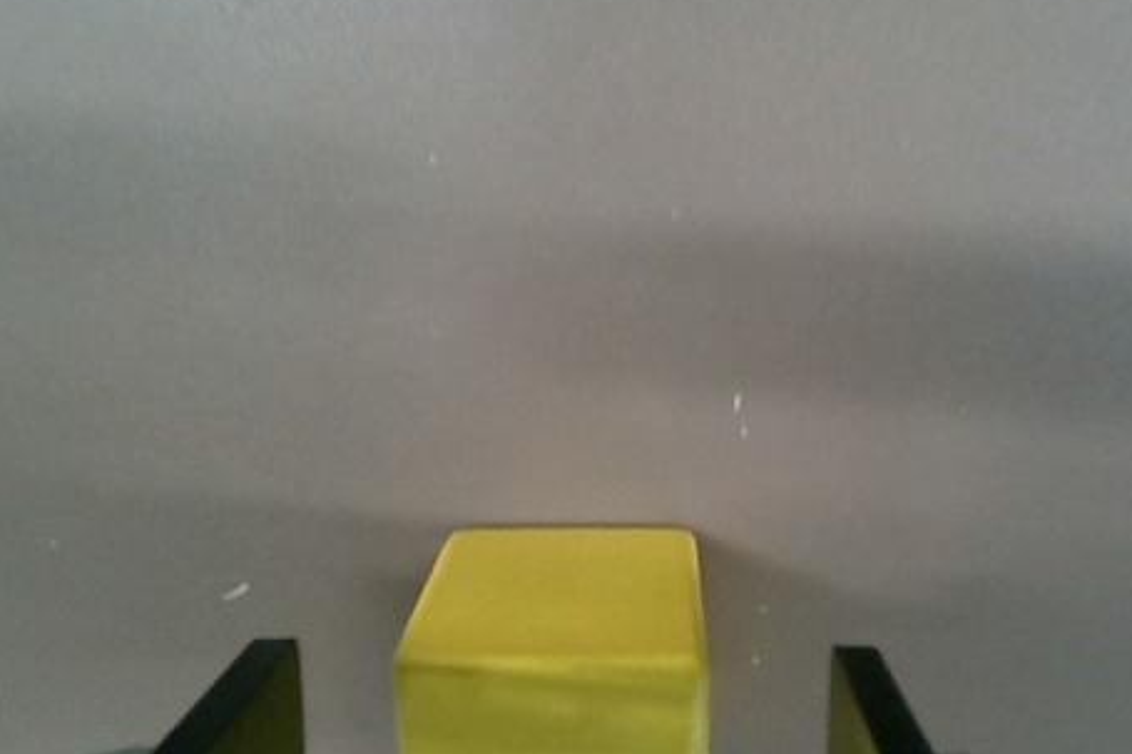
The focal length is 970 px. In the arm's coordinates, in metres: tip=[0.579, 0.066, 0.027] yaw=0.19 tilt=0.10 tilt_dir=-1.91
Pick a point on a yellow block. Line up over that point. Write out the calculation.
Yellow block: pixel (556, 720)
Where the gripper would land: (574, 675)
Gap right in the image ≈ -0.002 m
Gap up in the image ≈ 0.002 m
Image right, in the arm's axes = (cos(yaw), sin(yaw)) = (cos(0.19), sin(0.19)) = (0.982, 0.189)
Image up, in the arm's axes = (-sin(yaw), cos(yaw)) = (-0.189, 0.982)
Move = gap right × image right + gap up × image up = -0.002 × (0.982, 0.189) + 0.002 × (-0.189, 0.982) = (-0.002, 0.002) m
New position = tip + move = (0.579, 0.066) + (-0.002, 0.002) = (0.577, 0.068) m
Length of the move = √((-0.002)² + 0.002²) = 0.003 m
Already lined up (within 0.02 m)? 0.003 < 0.02, so yes
